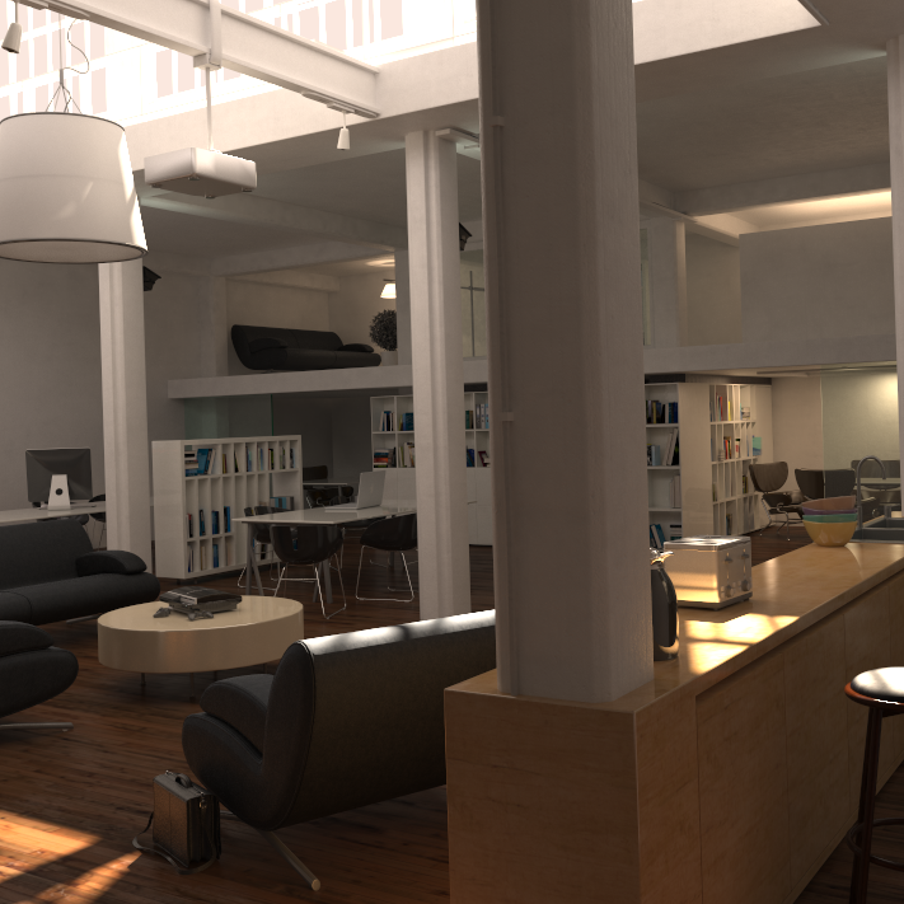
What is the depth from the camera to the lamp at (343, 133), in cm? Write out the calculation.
Edges: (343, 111), (343, 150)
Actual size across the view ≈ 36.2 cm
Size in the image = 150 - 111 = 39 px
Focal length ≈ 1130 px
Depth = focal length × actual size / size in the image = 1130 × 36.2 / 39 = 1048.9 cm
